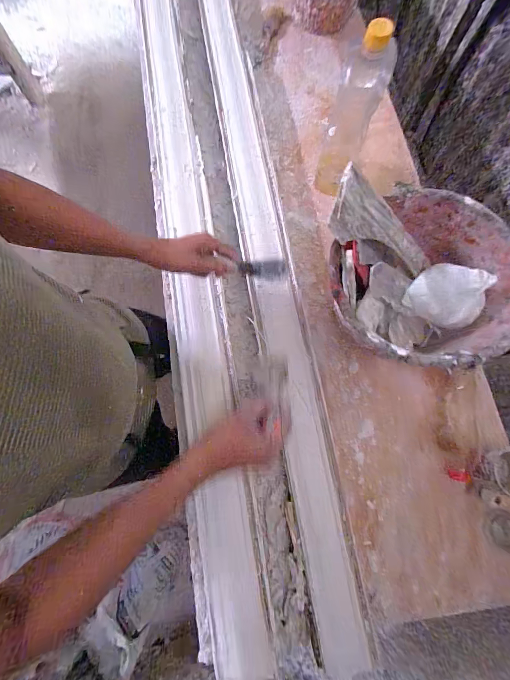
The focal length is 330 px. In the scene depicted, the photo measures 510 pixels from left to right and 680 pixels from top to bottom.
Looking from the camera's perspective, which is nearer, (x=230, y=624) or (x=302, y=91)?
(x=230, y=624)

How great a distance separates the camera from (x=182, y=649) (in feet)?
3.330

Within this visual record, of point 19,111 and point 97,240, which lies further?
point 19,111

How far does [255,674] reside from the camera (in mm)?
511

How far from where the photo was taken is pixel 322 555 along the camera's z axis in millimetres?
547

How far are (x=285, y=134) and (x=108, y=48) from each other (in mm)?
2109

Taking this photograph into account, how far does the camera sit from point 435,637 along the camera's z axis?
32.85 inches

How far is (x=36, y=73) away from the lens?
1692 mm

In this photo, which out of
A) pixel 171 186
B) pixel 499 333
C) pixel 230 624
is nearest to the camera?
pixel 499 333

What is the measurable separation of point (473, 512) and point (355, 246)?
1.569 feet

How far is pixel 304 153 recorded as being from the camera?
74.0 centimetres

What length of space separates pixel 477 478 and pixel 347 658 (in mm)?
340

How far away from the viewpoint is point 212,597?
0.561 metres

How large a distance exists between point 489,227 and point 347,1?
687mm

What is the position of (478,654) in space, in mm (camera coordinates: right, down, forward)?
(476, 667, 770)

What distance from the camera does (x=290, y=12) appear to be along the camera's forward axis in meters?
0.788

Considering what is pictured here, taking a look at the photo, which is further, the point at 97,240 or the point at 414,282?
the point at 414,282

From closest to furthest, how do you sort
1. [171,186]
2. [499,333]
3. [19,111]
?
[499,333] < [171,186] < [19,111]

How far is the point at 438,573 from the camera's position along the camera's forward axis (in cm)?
57.8

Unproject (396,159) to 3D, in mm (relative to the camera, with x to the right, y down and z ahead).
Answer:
(343, -444, 784)

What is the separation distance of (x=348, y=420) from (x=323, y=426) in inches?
2.14

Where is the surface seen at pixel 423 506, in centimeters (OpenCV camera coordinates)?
(28.7, 28.0, 59.5)

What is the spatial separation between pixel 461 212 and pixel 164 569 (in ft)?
4.100
